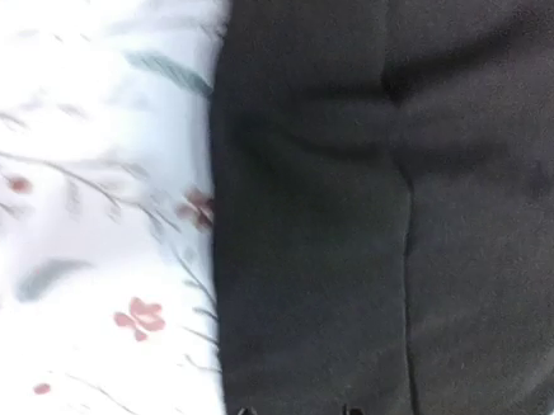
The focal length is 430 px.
far object the point at (314,171) vs the point at (521,118) = the point at (521,118)
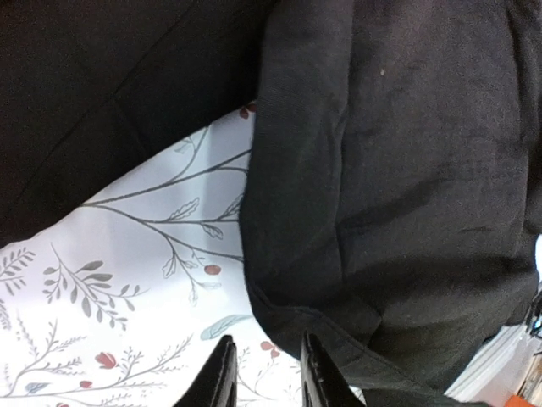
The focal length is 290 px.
far object the point at (426,166) vs the point at (405,354) = the point at (405,354)
